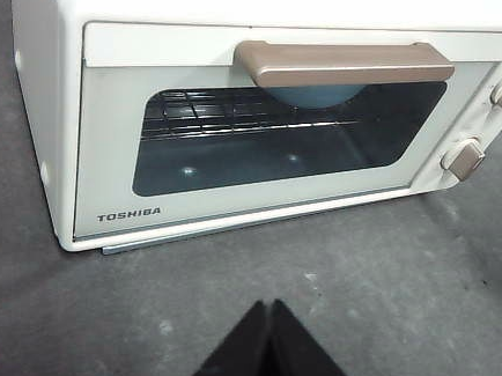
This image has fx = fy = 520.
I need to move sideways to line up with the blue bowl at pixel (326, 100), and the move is 1.4 in to the right.
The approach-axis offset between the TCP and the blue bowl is 9.5 in.
